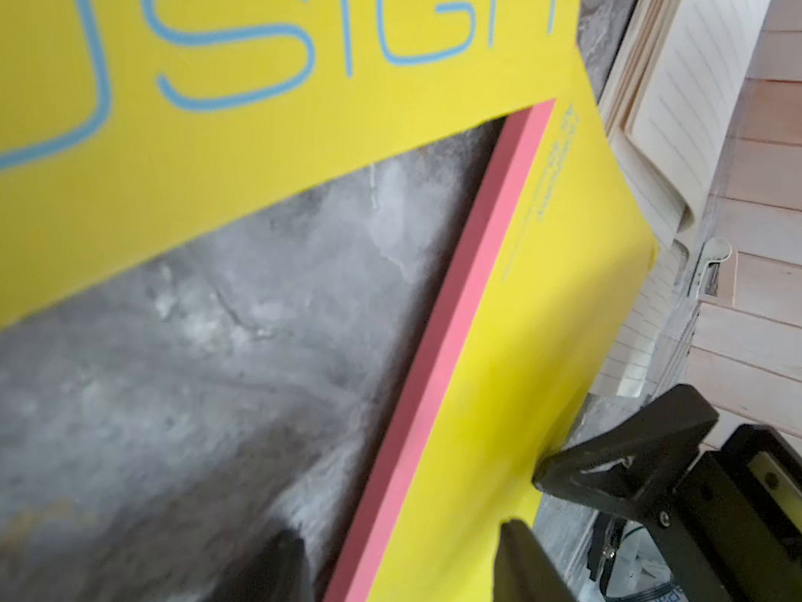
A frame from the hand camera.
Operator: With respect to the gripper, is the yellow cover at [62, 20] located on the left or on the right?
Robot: left
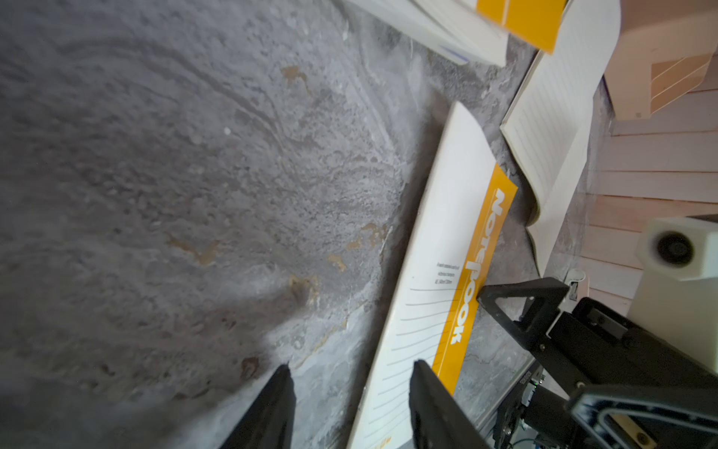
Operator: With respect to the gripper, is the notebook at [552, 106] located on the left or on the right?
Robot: right
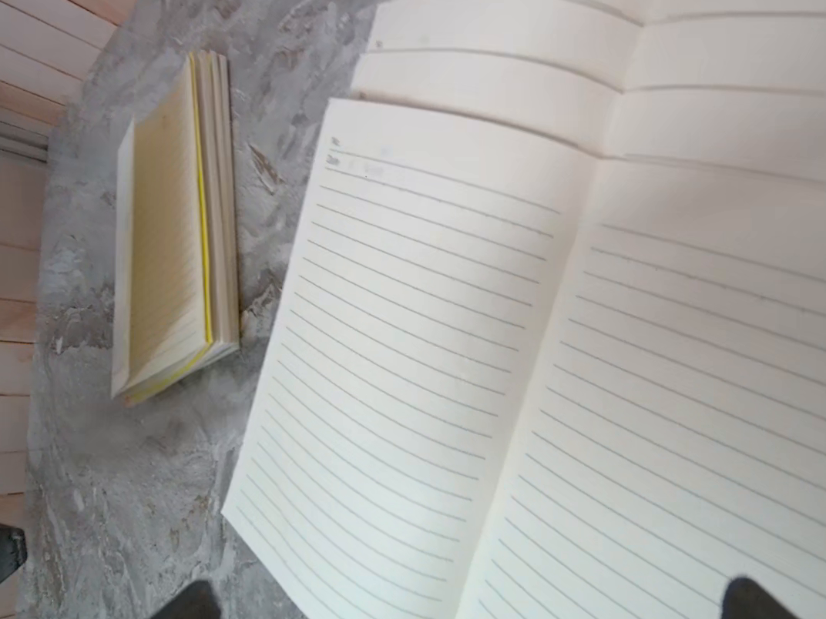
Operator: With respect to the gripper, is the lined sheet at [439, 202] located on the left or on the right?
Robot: left
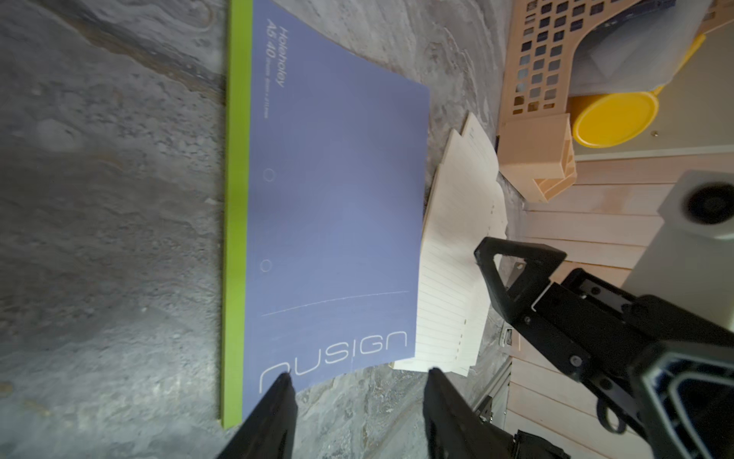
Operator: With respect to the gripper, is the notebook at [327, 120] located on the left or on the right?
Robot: left
